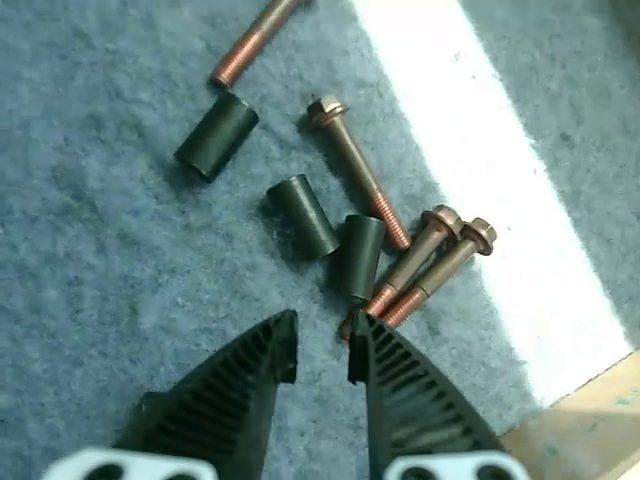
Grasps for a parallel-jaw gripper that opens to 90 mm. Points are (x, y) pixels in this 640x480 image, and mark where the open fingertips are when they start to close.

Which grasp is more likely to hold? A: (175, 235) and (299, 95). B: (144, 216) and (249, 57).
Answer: B

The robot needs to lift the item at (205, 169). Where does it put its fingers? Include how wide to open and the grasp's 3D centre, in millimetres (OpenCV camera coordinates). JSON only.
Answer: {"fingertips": [[172, 110], [257, 173]], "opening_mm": 40, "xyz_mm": [-46, -39, 181]}

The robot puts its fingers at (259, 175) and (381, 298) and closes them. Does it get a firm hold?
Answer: Yes

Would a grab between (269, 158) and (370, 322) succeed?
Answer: Yes

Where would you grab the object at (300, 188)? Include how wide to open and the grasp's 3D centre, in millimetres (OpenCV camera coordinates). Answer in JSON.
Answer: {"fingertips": [[298, 148], [358, 330]], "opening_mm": 82, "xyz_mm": [-1, -1, 192]}

